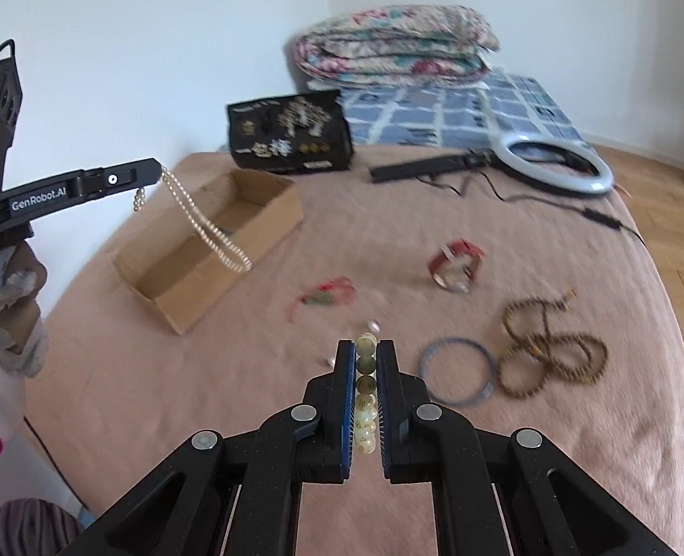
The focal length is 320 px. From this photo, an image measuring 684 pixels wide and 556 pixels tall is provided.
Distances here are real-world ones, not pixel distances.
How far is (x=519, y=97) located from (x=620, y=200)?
2.236 feet

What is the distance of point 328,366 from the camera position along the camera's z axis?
0.985 ft

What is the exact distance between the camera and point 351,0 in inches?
45.10

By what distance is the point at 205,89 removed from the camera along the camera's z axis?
2.407 feet

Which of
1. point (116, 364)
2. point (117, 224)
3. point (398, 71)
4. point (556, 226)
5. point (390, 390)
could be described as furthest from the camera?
point (398, 71)

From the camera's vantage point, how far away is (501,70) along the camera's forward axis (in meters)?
1.18

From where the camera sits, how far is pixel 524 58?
108.7 centimetres

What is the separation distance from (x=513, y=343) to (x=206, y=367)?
1.031 feet

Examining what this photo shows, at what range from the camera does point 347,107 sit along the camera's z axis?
88.5 centimetres

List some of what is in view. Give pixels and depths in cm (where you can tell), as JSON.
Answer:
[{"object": "blue bangle", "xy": [457, 377]}, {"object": "open cardboard box", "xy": [267, 233], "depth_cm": 41.3}, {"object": "red watch", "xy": [456, 267]}, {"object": "brown bead necklace", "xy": [551, 353]}, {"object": "pale green bead bracelet", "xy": [365, 390]}, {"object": "red cord", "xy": [325, 297]}]

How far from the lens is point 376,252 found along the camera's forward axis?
0.40m

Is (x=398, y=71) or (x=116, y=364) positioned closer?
(x=116, y=364)

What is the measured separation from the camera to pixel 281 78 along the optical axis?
41.08 inches

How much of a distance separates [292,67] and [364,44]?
1.022ft

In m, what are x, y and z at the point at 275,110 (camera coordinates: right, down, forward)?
(-0.124, -0.298, 0.519)

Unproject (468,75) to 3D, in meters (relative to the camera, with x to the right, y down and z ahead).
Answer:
(0.437, -0.716, 0.914)

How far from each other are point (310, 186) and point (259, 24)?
2.628 ft

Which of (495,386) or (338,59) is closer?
(495,386)
